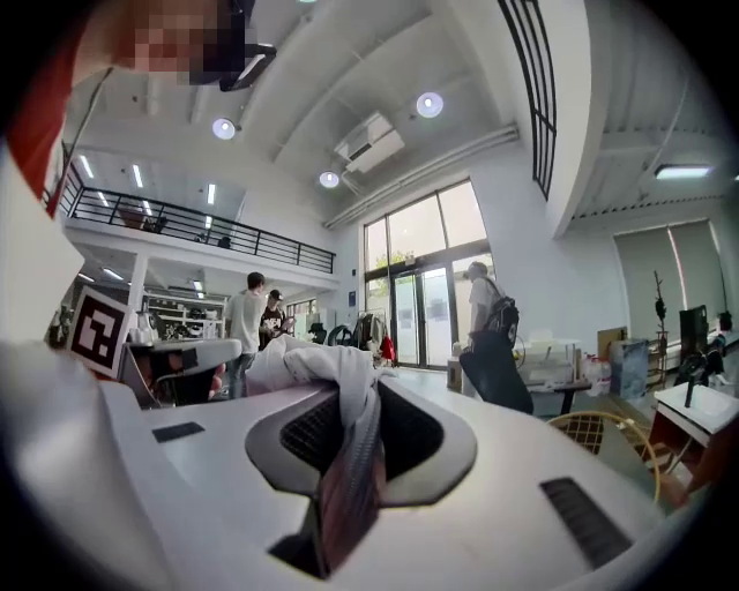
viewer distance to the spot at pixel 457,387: 2.65 m.
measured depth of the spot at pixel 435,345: 3.94 m.
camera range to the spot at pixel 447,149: 3.51 m.
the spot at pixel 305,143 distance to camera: 4.08 m.
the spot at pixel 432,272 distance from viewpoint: 4.19 m.
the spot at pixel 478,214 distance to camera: 3.48 m.
